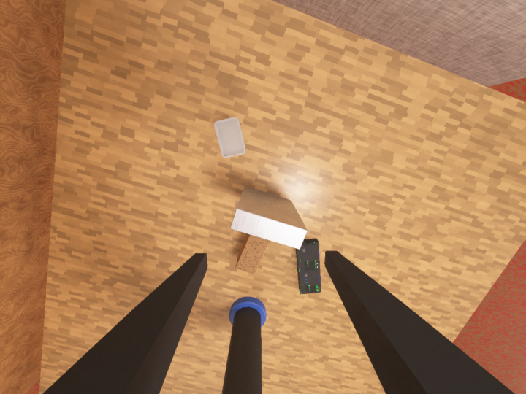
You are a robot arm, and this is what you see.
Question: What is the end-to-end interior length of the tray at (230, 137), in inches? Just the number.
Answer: 2.5

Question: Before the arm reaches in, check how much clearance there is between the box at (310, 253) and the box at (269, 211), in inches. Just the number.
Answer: 2.7

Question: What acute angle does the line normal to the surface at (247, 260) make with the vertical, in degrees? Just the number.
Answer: 0

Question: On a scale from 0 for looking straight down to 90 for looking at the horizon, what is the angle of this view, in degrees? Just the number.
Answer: 15

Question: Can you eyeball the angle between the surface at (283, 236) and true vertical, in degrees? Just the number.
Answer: 90

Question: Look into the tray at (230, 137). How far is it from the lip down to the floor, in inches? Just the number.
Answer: 0.4

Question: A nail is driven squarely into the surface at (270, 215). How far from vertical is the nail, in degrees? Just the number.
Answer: 89

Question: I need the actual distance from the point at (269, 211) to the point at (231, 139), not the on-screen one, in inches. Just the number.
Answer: 7.0

